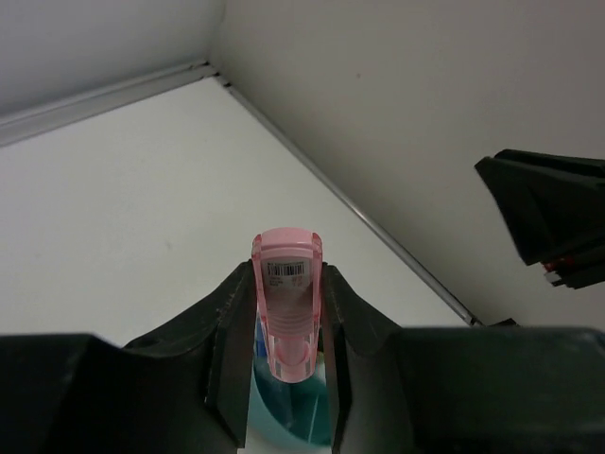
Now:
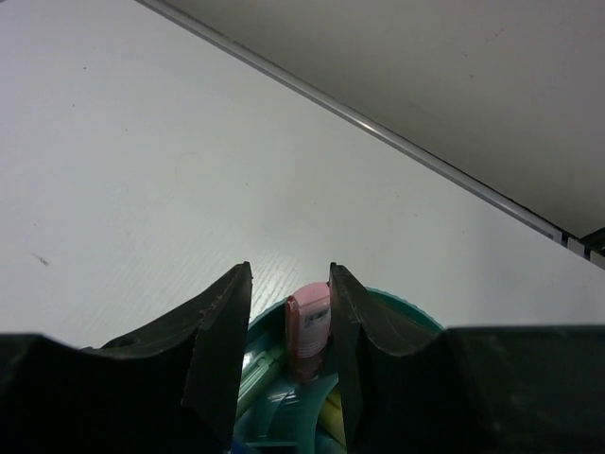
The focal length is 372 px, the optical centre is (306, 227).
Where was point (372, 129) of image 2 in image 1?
[365, 219]
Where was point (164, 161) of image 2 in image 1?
[240, 207]
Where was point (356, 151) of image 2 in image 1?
[351, 231]
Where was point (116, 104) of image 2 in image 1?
[219, 166]
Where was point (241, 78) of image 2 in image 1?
[293, 167]
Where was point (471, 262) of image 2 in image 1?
[405, 316]
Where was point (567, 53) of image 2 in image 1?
[482, 208]
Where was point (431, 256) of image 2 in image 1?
[381, 306]
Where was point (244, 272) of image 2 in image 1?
on the gripper
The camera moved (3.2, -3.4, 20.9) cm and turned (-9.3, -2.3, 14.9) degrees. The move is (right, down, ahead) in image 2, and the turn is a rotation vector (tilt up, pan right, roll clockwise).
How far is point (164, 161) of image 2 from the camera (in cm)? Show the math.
In image 1: (240, 207)
Lens distortion: small
With the camera's turn undone = (240, 207) rotated by (9.3, 2.3, -14.9) degrees = (243, 163)
Parallax in x = 243 − 164 = 79 px
Pixels from centre = 243 − 306 = -63 px
Depth = (focal length × move right − pixels from centre × move ahead) / parallax = (372 × 3.2 − (-63) × 20.9) / 79 = (1190.4 − (-1316.7)) / 79 = 2507.1 / 79 = 31.7 cm
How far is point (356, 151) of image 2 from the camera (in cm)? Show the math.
In image 1: (351, 231)
Lens distortion: small
With the camera's turn undone = (351, 231) rotated by (9.3, 2.3, -14.9) degrees = (358, 157)
Parallax in y = 157 − 151 = 6 px, too small to triangulate
Estimated depth ≈ 37.7 cm
